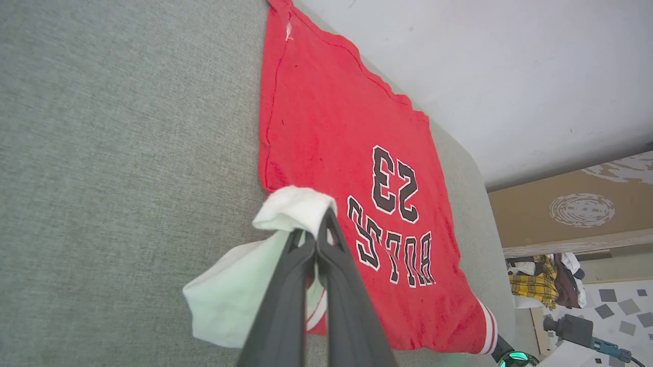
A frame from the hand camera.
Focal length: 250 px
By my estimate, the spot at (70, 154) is 12.2 centimeters from the camera.
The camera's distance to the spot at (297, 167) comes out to 20.5 centimeters.
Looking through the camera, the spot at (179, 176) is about 15.1 centimeters away.
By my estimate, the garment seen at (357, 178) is 25.3 centimeters from the camera.
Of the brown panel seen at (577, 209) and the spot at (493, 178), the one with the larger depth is the spot at (493, 178).
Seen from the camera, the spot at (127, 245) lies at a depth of 12.9 centimeters.
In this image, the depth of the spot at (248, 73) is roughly 21.1 centimeters.
